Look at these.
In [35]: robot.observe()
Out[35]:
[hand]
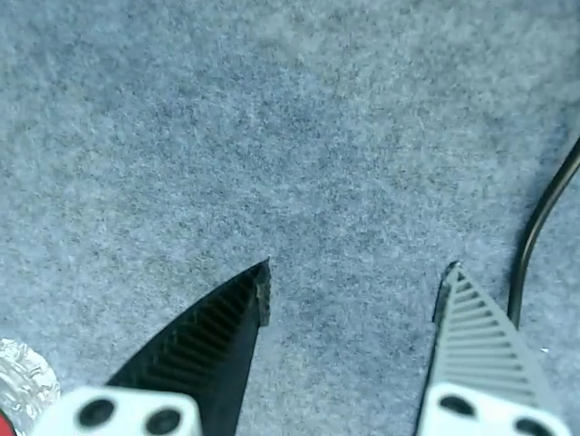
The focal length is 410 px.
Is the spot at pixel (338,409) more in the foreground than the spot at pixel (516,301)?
nope
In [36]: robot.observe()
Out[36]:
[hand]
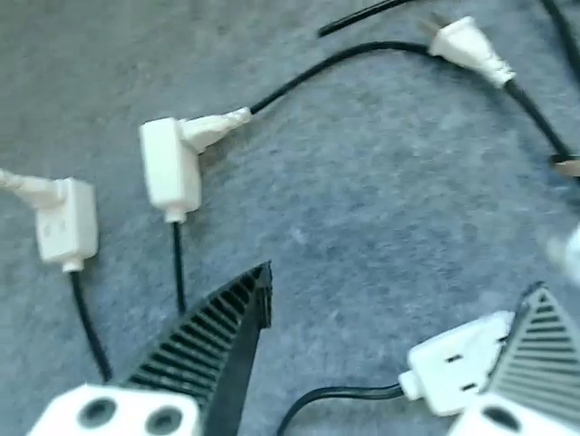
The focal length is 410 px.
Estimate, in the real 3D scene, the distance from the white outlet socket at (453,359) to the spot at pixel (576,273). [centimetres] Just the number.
6.7
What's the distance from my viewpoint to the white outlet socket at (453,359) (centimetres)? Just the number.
16.9
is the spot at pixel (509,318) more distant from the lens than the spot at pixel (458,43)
nope
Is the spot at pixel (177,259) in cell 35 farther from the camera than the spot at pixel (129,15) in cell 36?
nope
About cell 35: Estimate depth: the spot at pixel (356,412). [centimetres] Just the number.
20.6
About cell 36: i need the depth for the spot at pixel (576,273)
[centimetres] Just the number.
17.7
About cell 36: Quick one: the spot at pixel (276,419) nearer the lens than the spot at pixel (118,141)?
yep
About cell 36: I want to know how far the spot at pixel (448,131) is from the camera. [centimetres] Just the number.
20.4
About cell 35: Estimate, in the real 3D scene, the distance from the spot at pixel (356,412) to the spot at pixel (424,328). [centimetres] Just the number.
5.7
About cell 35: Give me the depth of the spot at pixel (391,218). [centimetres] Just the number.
18.0
